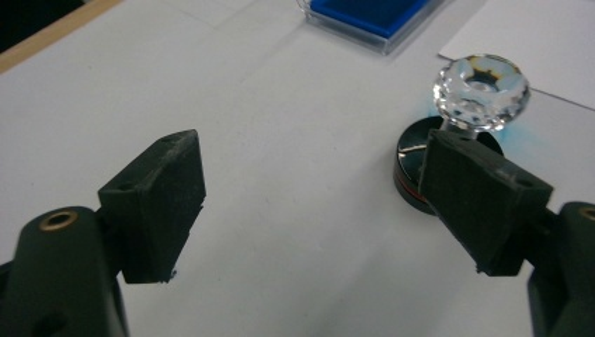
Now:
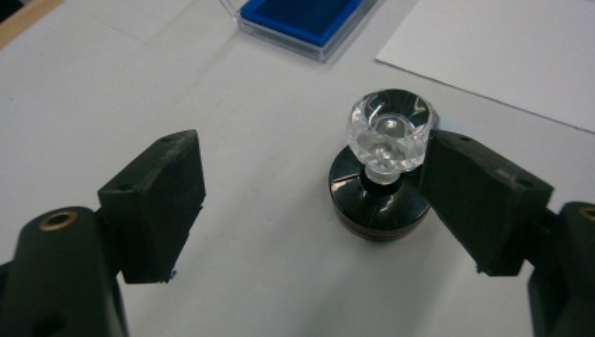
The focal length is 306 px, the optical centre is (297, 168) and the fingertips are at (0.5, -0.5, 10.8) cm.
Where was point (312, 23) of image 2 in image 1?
[379, 17]
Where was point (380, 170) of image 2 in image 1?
[465, 126]
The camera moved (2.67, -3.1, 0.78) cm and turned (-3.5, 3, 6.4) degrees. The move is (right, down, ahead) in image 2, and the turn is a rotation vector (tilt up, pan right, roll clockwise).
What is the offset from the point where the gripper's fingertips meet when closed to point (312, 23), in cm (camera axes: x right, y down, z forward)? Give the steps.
Match in image 1: (379, 17)
Lens distortion: small
Corrected for the turn = (379, 17) rotated by (3.5, -3, -6.4) degrees = (346, -13)
Shift in y = -13 - 23 = -36 px
Pixels from centre = -13 - 168 = -181 px
Depth = (focal length * move down - pixels from centre * move ahead) / shift = (306 * (-3.1) - (-181) * 0.78) / (-36) = (-948.6 - (-141.18)) / (-36) = -807.42 / (-36) = 22.4 cm
Right of the camera ≈ 1.1 cm
Down from the camera ≈ -10.8 cm
From the fingertips = (right, down, depth) - fingertips = (1.1, -10.8, 22.4) - (0.5, -0.5, 10.8) = (0.6, -10.3, 11.6) cm
If I closed now, would that point be between the fingertips? no
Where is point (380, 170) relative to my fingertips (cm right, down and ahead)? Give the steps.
Match in image 1: (465, 126)
Lens distortion: small
Corrected for the turn = (465, 126) rotated by (3.5, -3, -6.4) degrees = (440, 91)
Shift in y = 91 - 170 = -79 px
Pixels from centre = 91 - 168 = -77 px
Depth = (focal length * move down - pixels from centre * move ahead) / shift = (306 * (-3.1) - (-77) * 0.78) / (-79) = (-948.6 - (-60.06)) / (-79) = -888.54 / (-79) = 11.2 cm
Right of the camera = (x - centre x) * depth / focal length = (380 - 297) * 11.2 / 306 = 3.0 cm
Down from the camera = (y - centre y) * depth / focal length = (170 - 168) * 11.2 / 306 = 0.1 cm
From the fingertips = (right, down, depth) - fingertips = (3.0, 0.1, 11.2) - (0.5, -0.5, 10.8) = (2.5, 0.6, 0.4) cm
If I closed now, would that point be between the fingertips? maybe
